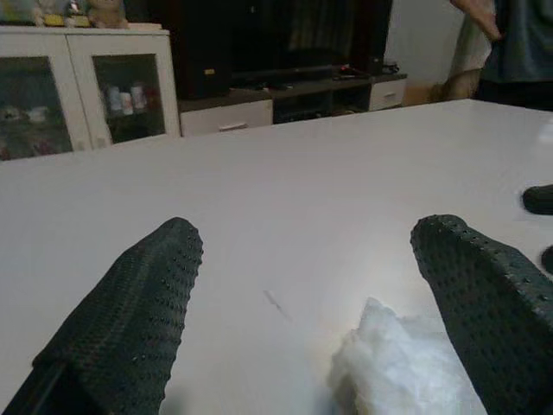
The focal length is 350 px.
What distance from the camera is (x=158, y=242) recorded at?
3.19 inches

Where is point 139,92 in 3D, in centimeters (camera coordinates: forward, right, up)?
(110.3, -44.0, 35.7)

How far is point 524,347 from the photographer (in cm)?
6.1

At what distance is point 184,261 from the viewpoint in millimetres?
90

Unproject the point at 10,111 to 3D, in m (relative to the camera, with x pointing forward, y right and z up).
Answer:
(0.894, -0.686, 0.243)

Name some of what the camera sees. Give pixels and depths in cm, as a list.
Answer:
- white cabinet (87, 78): 96.6 cm
- person (501, 47): 111.1 cm

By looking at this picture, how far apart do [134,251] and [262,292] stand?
0.170m

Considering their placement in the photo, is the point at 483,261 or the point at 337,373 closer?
the point at 483,261

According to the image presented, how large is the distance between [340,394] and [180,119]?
1156 mm

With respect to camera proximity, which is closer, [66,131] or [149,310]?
[149,310]

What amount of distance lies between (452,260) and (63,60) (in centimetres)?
110.3

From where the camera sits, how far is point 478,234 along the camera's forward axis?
0.081 metres

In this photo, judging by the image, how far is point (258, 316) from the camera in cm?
21.9

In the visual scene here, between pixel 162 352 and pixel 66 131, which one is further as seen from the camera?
pixel 66 131

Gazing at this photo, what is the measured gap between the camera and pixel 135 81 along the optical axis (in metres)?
1.077

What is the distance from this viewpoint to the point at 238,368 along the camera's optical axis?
7.33 inches

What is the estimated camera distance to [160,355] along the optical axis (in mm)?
70
